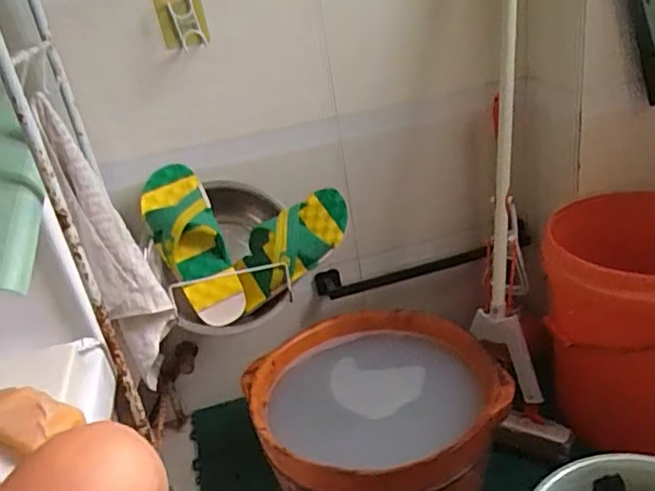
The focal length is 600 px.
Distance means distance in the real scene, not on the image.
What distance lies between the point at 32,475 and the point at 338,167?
796 millimetres

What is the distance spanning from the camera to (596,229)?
1035 millimetres

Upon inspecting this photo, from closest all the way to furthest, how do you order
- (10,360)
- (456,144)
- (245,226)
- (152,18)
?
(10,360)
(152,18)
(245,226)
(456,144)

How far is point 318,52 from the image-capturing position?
104.4 cm

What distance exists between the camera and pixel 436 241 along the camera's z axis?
3.971 ft

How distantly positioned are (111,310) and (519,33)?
814 mm

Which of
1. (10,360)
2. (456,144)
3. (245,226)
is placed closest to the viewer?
(10,360)

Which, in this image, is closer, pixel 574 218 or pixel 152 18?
pixel 152 18

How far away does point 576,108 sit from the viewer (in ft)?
3.317

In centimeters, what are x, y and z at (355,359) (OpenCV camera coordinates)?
(4.8, 19.1, 99.8)

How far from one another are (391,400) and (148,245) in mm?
461

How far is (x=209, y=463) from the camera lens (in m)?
1.176

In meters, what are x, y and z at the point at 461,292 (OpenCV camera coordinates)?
(0.266, 0.093, 1.166)

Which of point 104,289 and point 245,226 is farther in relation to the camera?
point 245,226

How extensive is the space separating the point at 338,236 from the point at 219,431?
50.3cm

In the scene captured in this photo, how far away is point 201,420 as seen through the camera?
3.999 feet

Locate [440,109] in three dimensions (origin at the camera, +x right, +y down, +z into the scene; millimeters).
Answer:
(212, -255, 1105)

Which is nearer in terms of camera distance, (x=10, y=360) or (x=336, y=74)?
(x=10, y=360)

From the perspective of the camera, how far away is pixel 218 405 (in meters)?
1.221

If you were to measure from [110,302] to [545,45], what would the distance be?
0.824 meters

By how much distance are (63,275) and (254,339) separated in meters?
0.456

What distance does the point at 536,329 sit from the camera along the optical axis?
1.295 metres

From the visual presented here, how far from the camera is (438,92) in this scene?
3.642ft
